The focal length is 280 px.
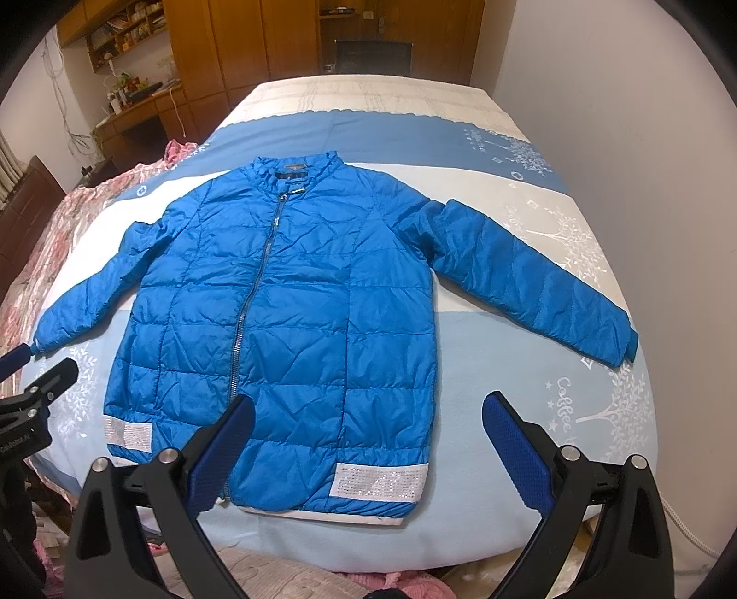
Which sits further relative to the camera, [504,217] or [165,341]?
[504,217]

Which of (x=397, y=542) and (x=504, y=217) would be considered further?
(x=504, y=217)

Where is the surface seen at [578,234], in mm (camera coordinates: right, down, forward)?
(441, -164, 456)

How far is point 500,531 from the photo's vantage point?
0.721 feet

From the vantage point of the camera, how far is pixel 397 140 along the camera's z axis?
1.813 ft

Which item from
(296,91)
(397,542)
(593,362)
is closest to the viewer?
(397,542)

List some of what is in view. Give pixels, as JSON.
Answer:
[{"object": "wall", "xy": [621, 115]}]

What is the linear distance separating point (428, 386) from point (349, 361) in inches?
3.46

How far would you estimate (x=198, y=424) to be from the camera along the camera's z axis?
9.78 inches

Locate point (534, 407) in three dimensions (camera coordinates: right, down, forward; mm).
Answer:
(206, 118, 293)

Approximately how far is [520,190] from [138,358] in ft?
2.441

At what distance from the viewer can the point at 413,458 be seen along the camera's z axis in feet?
0.818

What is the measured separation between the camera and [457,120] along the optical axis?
0.650m

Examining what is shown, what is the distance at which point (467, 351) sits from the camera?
1.072ft

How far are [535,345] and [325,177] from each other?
43.1cm

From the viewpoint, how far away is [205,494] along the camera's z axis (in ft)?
0.200

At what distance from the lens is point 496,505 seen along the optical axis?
0.777 ft

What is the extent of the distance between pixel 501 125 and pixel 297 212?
74.2 centimetres
